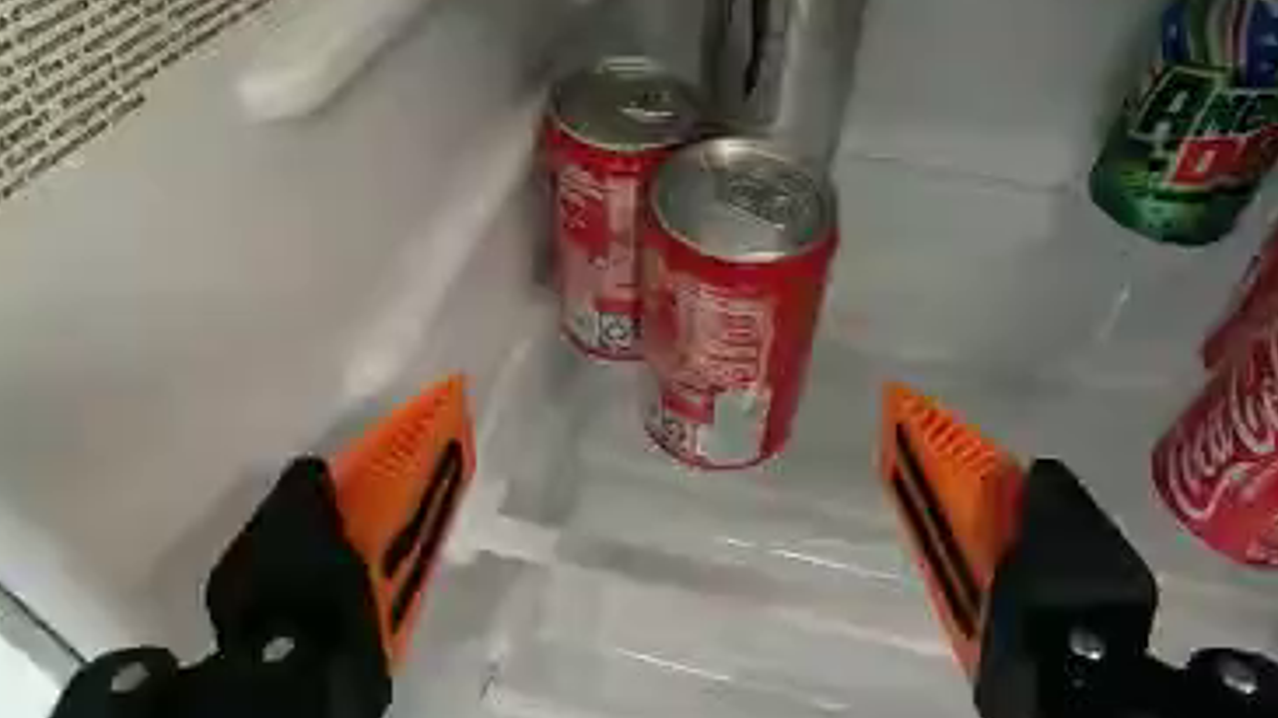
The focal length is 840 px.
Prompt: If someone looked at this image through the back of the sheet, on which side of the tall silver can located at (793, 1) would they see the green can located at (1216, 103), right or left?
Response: left

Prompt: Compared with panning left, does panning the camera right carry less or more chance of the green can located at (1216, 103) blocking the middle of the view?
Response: more

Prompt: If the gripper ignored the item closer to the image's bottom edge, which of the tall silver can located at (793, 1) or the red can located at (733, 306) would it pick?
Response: the tall silver can

